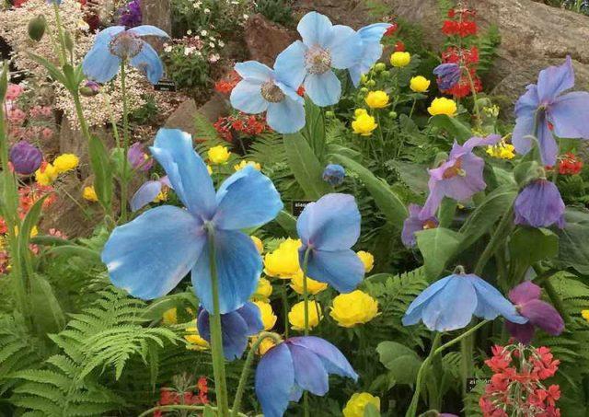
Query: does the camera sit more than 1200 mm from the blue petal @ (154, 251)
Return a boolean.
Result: false
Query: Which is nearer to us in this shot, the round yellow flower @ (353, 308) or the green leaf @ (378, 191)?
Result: round yellow flower
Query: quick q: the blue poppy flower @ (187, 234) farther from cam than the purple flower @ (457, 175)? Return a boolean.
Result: false
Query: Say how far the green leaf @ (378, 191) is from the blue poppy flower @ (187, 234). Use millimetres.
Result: 488
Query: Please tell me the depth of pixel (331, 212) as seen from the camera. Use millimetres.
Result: 681
